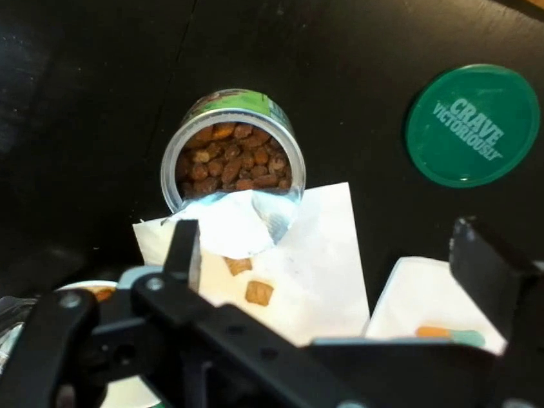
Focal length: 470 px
Operator: which is nearer, the green lid or the napkin
Robot: That's the green lid.
Operator: To pick up the green lid, how wide is it across (m)?
Robot: Somewhere near 0.088 m.
